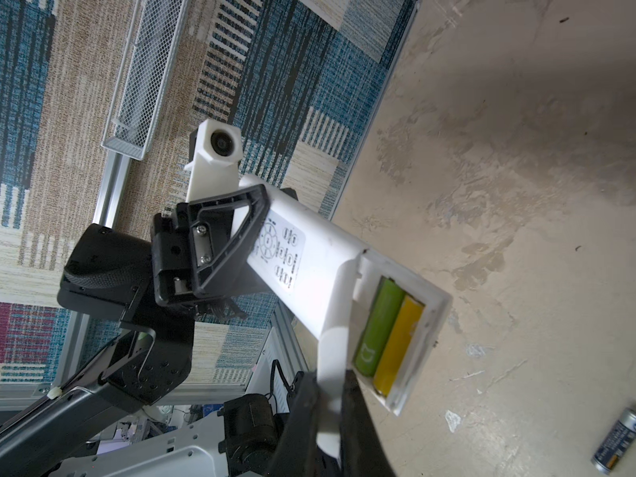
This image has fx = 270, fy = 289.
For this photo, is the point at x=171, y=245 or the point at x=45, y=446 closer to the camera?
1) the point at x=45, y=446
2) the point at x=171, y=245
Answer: 2
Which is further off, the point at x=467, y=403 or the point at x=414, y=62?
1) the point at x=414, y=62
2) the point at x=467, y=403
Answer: 1
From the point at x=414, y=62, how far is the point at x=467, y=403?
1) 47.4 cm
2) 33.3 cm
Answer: 1
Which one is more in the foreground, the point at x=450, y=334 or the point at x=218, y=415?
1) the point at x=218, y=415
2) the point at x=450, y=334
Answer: 2
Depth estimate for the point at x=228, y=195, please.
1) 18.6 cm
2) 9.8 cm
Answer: 1
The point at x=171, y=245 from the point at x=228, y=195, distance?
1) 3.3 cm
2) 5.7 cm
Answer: 2
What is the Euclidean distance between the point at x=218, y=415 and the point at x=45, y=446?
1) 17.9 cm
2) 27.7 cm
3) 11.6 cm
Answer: 1
